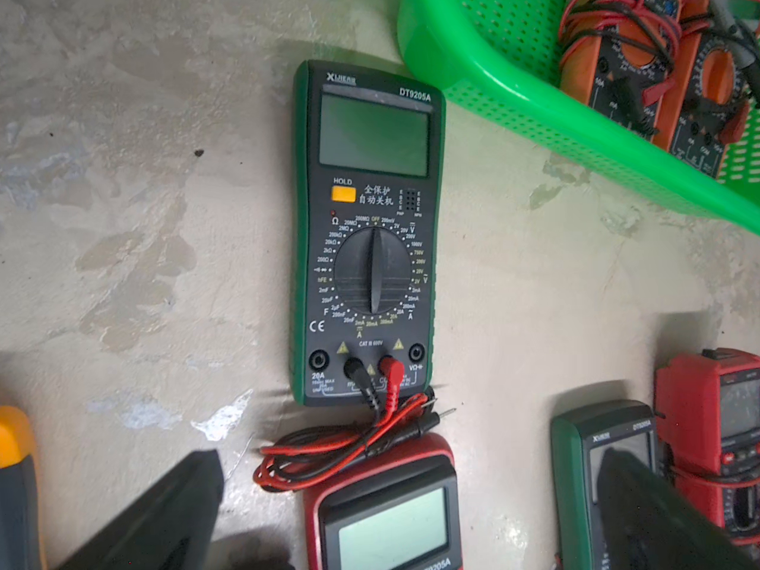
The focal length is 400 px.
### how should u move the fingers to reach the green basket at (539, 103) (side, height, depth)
right: 5.4 cm; up: 6.2 cm; forward: 11.2 cm

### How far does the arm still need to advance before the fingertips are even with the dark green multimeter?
12.8 cm

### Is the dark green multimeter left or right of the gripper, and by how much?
left: 2.2 cm

